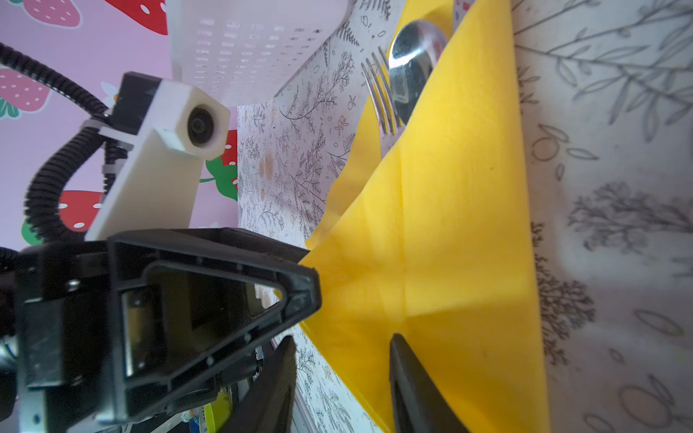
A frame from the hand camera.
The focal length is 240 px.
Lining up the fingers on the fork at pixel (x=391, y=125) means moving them 0.029 m right and 0.066 m up.
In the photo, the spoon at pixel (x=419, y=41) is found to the right of the gripper.
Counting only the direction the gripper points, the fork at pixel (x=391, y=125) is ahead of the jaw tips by 0.083 m.
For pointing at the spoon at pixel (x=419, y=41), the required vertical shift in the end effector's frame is up.
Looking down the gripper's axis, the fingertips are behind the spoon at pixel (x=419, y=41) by 0.056 m.
